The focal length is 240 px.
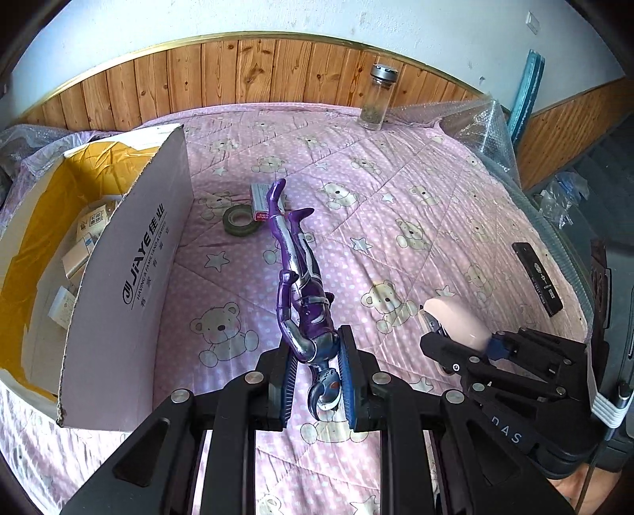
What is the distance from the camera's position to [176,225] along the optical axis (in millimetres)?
247

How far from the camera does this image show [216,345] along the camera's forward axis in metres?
0.206

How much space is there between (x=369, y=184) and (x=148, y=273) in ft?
1.158

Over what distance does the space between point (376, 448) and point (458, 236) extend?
1.118 feet

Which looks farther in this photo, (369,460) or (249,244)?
(249,244)

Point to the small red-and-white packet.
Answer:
(261, 198)

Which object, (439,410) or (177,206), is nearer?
(439,410)

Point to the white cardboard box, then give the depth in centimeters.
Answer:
(131,269), 15.0 centimeters

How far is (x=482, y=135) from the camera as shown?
67.0 centimetres

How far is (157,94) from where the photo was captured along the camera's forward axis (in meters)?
0.405

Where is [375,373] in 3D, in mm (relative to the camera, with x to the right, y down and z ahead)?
(22, 39, 83)

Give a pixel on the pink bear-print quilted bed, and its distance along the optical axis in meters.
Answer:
(416, 222), 0.352 meters

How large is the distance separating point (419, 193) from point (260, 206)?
0.946 feet

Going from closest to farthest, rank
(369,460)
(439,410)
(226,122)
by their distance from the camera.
(439,410) < (369,460) < (226,122)

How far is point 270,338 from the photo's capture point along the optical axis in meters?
0.221

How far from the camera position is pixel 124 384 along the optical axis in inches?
4.74

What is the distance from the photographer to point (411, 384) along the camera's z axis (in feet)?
0.691

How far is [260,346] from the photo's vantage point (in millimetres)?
215

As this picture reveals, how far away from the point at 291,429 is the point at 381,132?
66.1cm

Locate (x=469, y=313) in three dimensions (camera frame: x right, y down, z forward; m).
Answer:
(0.108, 0.032, 0.146)
